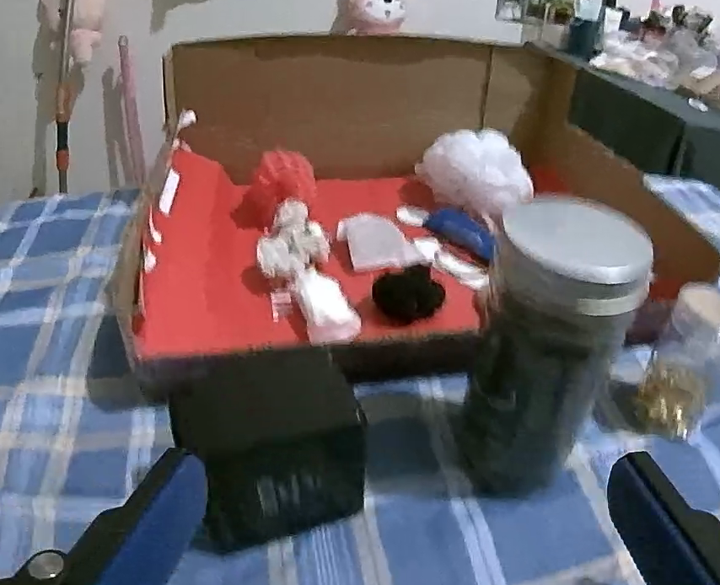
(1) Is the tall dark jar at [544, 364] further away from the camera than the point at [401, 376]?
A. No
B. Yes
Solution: A
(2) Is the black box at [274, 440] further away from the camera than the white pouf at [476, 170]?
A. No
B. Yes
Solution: A
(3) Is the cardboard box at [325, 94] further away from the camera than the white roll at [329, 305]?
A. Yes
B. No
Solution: A
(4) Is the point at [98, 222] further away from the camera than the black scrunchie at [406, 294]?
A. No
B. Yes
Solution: B
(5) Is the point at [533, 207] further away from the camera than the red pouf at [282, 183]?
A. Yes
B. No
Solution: B
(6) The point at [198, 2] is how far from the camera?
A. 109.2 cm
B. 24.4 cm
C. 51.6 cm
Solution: A
